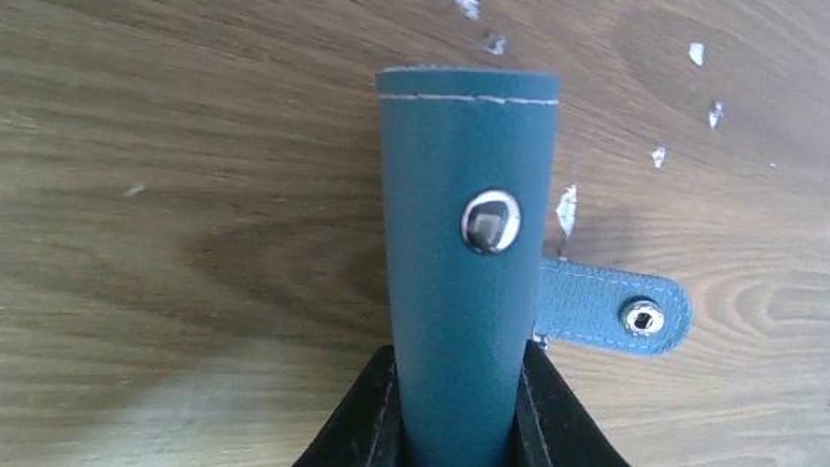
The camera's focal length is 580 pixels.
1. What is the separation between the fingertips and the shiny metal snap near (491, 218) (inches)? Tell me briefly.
From the fingertips, the distance to the shiny metal snap near (491, 218) comes to 1.8 in.
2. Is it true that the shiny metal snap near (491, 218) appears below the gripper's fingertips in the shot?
No.
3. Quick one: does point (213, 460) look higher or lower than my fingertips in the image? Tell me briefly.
In the image, point (213, 460) appears lower than the fingertips.
